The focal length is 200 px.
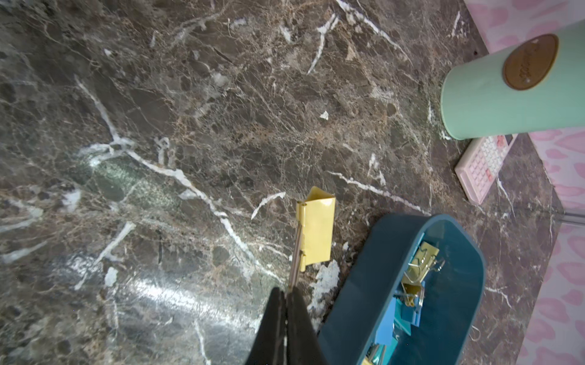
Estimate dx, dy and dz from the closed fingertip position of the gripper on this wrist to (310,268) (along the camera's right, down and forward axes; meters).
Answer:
(0.028, 0.040, 0.134)

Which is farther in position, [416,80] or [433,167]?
[433,167]

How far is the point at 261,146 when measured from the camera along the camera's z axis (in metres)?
0.20

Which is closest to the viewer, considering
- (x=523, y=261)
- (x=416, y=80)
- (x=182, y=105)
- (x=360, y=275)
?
(x=182, y=105)

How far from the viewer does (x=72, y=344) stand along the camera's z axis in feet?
0.49

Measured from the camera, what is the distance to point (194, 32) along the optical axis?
168 mm

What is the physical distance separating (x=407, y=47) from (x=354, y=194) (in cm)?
19.6

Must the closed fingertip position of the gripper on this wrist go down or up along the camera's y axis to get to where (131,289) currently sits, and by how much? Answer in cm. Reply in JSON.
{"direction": "down", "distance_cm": 3.0}

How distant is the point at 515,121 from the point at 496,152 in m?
0.12

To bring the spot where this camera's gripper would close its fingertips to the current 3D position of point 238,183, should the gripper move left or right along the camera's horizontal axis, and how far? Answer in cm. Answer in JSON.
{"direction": "left", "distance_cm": 4.4}

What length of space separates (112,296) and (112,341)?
35 millimetres

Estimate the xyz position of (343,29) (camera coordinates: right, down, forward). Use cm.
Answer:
(6.4, -15.8, 22.6)

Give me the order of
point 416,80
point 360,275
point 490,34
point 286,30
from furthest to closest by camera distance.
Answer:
point 490,34 → point 416,80 → point 360,275 → point 286,30

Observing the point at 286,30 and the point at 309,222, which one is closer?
the point at 309,222

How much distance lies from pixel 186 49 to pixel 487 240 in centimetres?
55.5

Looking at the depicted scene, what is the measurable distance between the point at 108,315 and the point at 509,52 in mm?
475

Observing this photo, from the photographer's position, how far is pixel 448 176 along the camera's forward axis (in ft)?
1.06

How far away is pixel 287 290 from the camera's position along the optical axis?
0.294 feet

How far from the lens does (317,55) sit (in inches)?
8.46

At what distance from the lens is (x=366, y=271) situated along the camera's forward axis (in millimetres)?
223

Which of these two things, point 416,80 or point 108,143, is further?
point 416,80

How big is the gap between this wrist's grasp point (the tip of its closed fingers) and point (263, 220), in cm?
11.1

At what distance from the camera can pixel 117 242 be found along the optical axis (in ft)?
0.52

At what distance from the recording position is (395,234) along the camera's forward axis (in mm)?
219

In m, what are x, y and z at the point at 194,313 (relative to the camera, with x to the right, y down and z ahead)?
(-0.081, 0.110, 0.183)

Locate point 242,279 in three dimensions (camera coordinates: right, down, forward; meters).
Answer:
(-0.042, 0.089, 0.199)

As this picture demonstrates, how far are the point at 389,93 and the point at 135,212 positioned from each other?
0.30m
